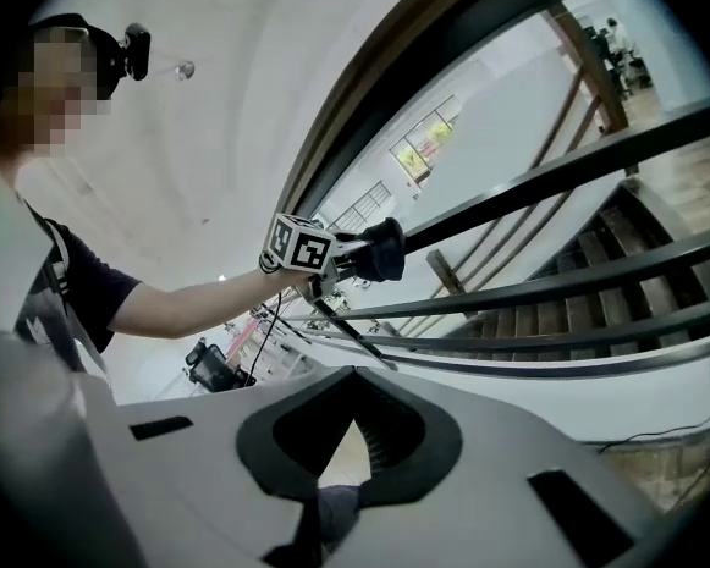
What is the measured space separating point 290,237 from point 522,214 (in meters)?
1.795

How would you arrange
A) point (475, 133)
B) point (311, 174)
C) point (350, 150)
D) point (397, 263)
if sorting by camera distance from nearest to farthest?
point (350, 150) → point (311, 174) → point (397, 263) → point (475, 133)

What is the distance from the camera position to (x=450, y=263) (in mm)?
1990

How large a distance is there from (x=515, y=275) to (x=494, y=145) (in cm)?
127.1

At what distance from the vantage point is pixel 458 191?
4.550ft

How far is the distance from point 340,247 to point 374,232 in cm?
8.1

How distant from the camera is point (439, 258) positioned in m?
1.979

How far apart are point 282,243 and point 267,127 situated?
4.481 metres

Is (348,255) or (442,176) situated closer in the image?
(348,255)

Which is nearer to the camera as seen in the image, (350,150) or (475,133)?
(350,150)

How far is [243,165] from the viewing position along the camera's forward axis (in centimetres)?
331.1

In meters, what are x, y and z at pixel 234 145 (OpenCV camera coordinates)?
(-2.353, -2.655, 2.699)

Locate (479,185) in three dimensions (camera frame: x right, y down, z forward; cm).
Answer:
(102.7, -81.6, 124.1)

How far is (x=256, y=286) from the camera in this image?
0.313 metres

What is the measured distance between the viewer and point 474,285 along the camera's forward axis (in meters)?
1.978

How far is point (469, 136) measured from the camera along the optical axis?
101.8 cm

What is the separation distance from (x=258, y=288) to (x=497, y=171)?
1729 mm

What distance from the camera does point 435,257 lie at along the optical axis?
196.0cm

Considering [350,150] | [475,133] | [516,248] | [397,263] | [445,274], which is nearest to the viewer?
[350,150]

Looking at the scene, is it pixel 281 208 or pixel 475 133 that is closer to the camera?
pixel 281 208

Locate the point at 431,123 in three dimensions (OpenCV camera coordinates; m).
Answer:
(2.628, -5.505, 4.862)

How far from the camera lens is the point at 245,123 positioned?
2.470 m

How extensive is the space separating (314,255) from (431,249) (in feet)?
6.509
